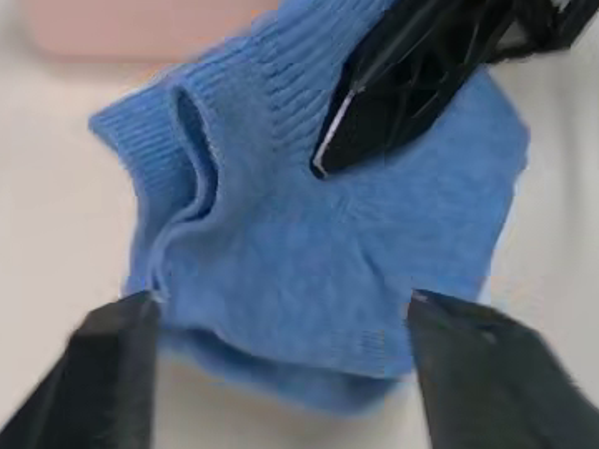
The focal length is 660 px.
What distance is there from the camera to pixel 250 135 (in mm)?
143

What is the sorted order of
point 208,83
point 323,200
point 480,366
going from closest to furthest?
point 480,366
point 208,83
point 323,200

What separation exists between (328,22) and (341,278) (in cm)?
6.0

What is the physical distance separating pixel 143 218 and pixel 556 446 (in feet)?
0.313

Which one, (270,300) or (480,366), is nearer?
(480,366)

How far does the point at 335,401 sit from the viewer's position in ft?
0.540

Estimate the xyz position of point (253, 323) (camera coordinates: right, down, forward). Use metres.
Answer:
(-0.011, 0.022, 0.149)

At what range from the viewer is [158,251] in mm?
137

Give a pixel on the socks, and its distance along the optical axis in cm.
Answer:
[325,251], 16.2 cm

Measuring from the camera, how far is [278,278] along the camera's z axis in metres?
0.155

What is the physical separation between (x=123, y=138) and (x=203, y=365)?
0.183 ft

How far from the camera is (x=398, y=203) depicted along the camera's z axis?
0.173m

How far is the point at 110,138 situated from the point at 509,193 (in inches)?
4.37

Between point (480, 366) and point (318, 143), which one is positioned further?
point (318, 143)

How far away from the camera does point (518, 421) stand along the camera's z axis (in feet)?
0.221

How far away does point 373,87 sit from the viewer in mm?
165

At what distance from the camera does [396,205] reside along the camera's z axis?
6.79 inches

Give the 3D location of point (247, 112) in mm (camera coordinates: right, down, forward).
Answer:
(-11, -24, 141)
